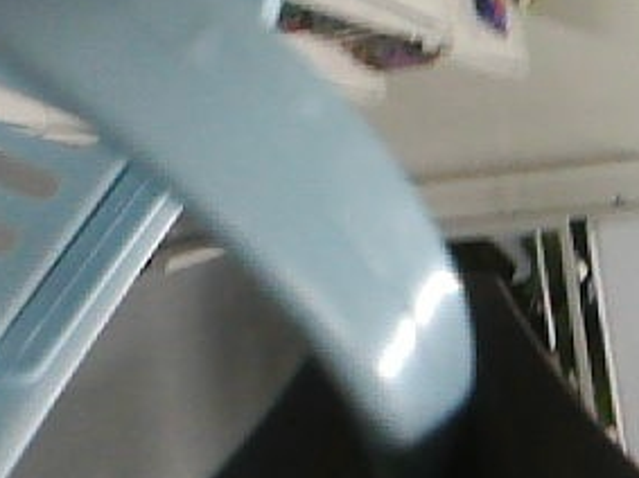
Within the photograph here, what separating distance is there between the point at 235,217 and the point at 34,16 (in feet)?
0.06

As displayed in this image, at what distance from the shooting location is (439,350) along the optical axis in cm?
9.2

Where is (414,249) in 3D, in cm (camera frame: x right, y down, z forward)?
(0.7, 0.1, 8.3)

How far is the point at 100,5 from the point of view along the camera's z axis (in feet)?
0.24

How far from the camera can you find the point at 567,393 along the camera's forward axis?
0.303 ft

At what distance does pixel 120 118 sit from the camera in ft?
0.24

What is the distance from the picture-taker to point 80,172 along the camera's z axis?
0.886 ft

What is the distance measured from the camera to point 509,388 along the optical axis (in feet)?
0.31

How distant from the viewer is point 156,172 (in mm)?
75

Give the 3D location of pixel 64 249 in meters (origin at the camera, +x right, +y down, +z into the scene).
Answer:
(-0.058, 0.002, 0.266)

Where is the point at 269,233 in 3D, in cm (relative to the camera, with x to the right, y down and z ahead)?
(-0.3, 0.0, 7.5)

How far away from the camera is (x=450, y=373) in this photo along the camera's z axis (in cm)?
9.8

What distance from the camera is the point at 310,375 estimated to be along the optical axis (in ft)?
0.32
